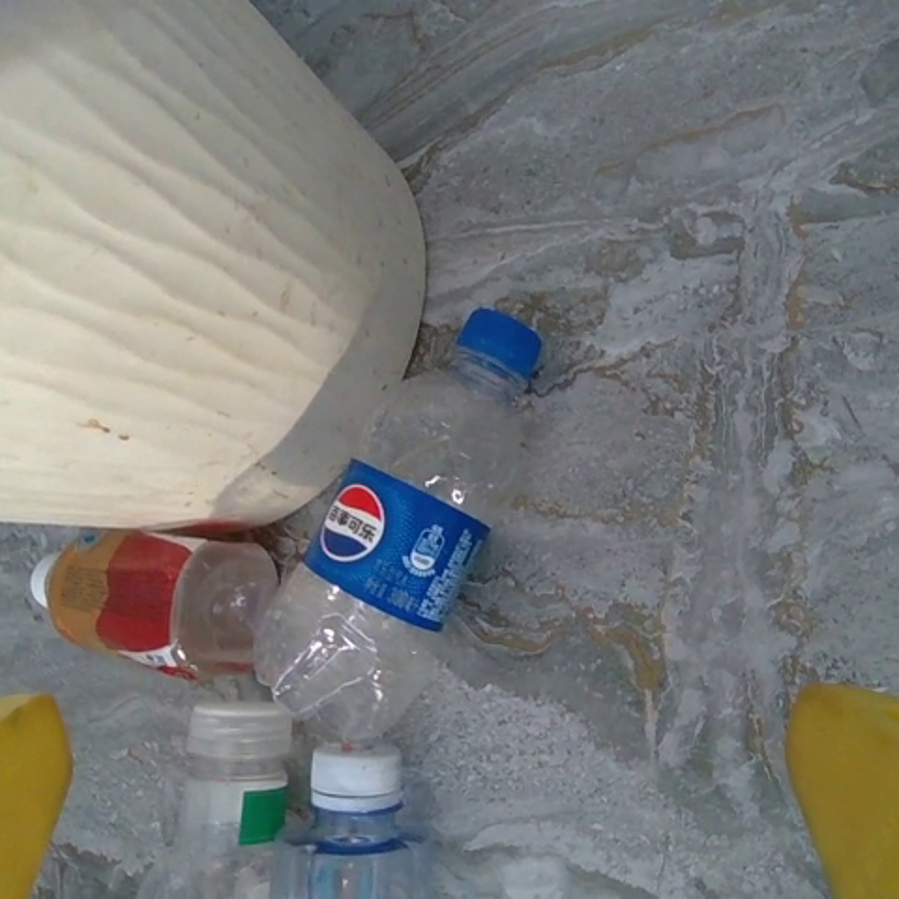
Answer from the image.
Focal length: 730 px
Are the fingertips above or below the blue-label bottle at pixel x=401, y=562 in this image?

Below

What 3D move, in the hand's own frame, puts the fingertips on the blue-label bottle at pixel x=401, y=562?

Left by 0.7 cm, down by 6.4 cm, forward by 13.2 cm

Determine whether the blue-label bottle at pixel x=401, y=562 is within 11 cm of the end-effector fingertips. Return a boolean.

False

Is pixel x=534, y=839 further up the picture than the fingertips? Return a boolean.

False

